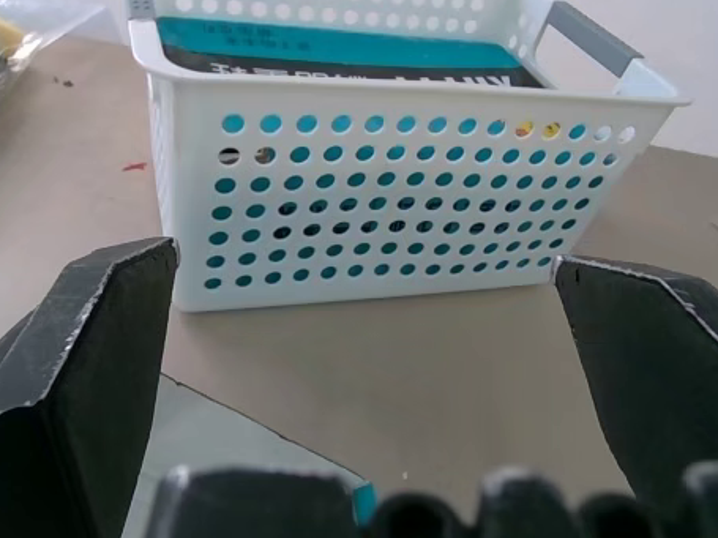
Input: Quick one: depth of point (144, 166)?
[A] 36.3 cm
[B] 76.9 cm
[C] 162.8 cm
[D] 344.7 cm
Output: A
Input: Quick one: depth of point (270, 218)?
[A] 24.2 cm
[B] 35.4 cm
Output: A
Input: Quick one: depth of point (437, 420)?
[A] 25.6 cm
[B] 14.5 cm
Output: A
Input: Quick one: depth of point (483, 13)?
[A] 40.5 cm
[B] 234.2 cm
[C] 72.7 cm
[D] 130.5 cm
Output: A
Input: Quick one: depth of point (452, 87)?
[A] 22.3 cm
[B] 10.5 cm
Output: A
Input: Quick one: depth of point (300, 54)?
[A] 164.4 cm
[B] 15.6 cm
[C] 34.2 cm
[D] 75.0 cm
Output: C
